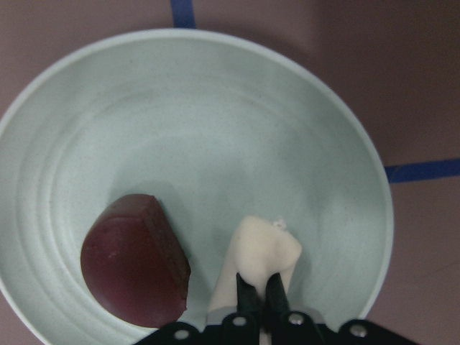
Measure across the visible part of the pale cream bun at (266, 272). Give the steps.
True size ~ 3.5 cm
Edges: (225, 259), (290, 281)
Apparent size = sqrt((290 - 225)**2 + (281 - 259)**2) = 69 px
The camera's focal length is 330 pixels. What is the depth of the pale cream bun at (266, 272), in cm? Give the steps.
Depth = focal length * true size / apparent size = 330 * 3.5 / 69 = 16.7 cm
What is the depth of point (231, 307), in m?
0.136
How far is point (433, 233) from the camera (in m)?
0.185
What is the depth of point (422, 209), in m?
0.181
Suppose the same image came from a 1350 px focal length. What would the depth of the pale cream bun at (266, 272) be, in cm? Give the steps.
Depth = focal length * true size / apparent size = 1350 * 3.5 / 69 = 68.5 cm
